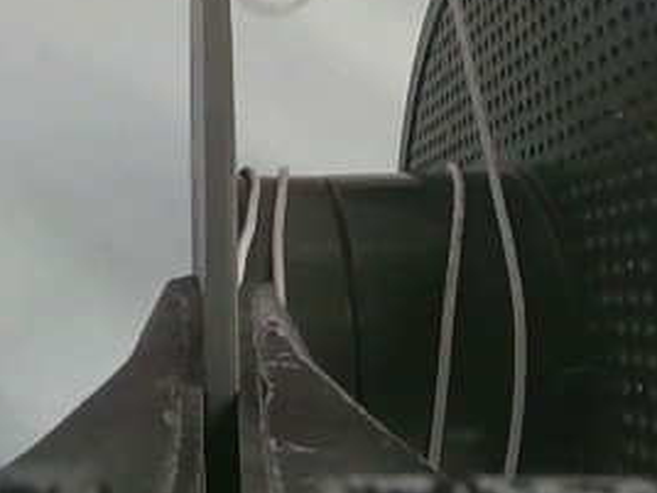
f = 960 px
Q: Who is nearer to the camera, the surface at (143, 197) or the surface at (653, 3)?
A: the surface at (653, 3)
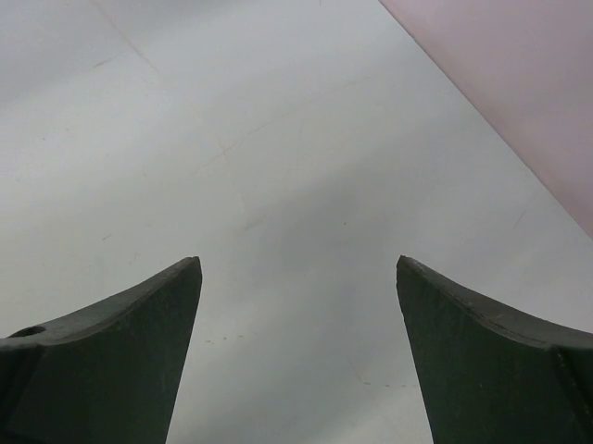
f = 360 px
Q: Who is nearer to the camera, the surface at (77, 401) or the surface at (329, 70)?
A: the surface at (77, 401)
